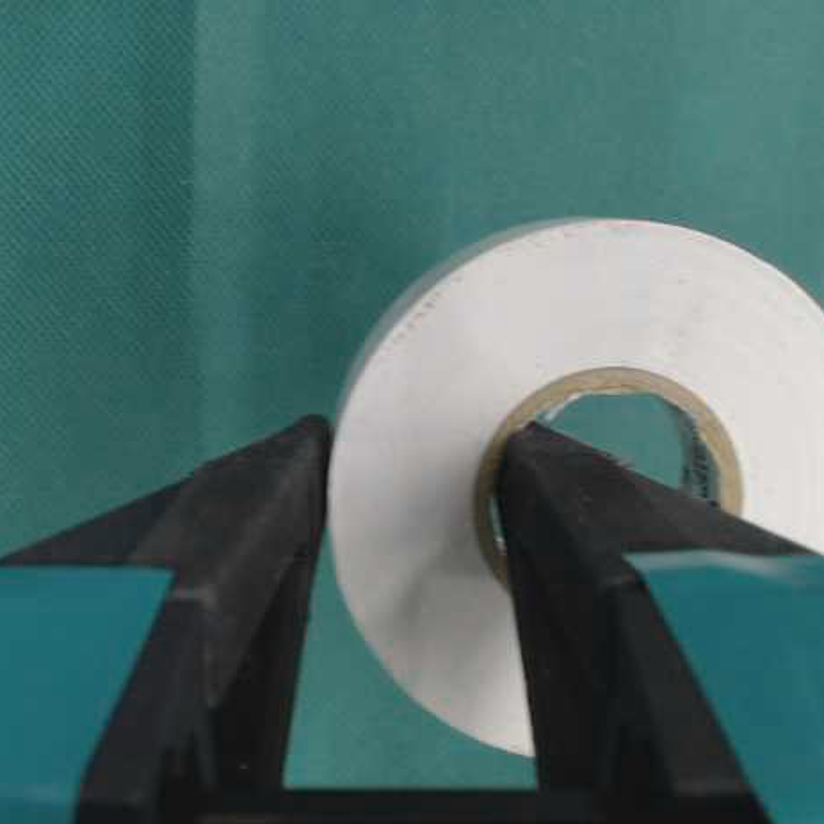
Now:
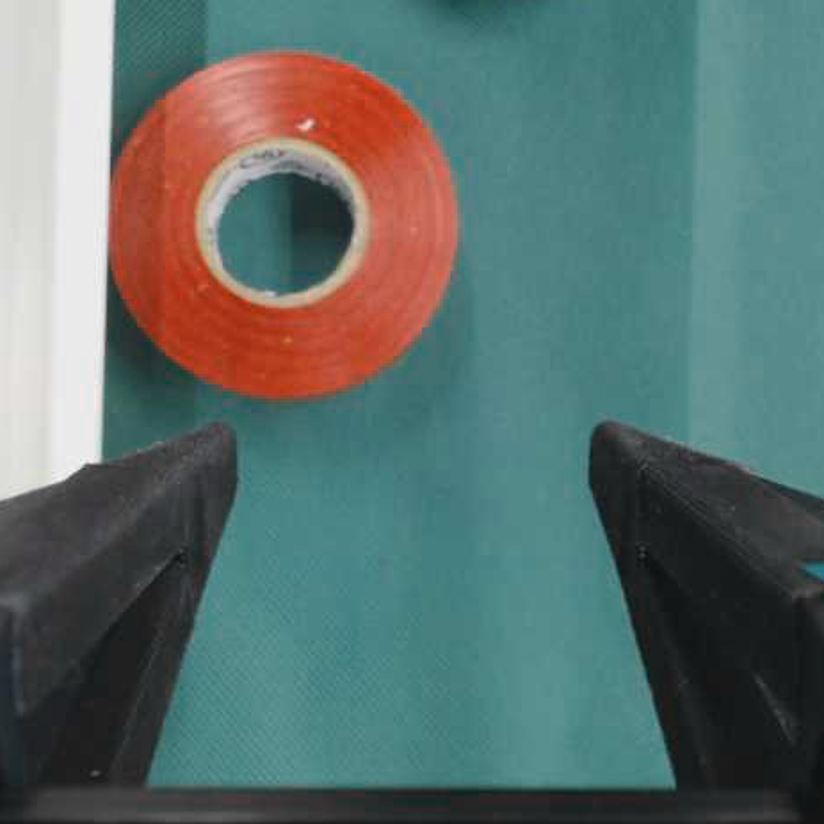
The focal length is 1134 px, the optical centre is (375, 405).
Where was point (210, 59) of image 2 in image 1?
out of view
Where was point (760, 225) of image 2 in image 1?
[279, 177]
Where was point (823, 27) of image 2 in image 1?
out of view
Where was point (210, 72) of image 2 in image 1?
out of view
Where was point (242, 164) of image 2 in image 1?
out of view
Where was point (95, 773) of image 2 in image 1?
on the gripper
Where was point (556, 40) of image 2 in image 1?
out of view
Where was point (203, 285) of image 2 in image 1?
out of view
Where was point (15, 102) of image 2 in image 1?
out of view
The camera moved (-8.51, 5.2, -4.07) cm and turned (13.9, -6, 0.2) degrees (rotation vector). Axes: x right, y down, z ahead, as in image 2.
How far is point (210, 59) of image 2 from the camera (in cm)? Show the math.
Match in image 1: out of view, so can't triangulate
Depth by eye ≈ 26.0 cm
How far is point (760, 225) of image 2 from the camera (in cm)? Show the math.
Match in image 1: (279, 177)
Lens distortion: small
Without the rotation = (279, 177) rotated by (-13.9, 6, -0.2) degrees = (399, 456)
Shift in x = 399 - 760 = -361 px
Pixels from centre = 399 - 375 = 24 px
Depth = (focal length * move right - pixels from centre * move ahead) / shift = (1134 * (-8.51) - 24 * (-4.07)) / (-361) = (-9650.34 - (-97.68)) / (-361) = -9552.66 / (-361) = 26.5 cm
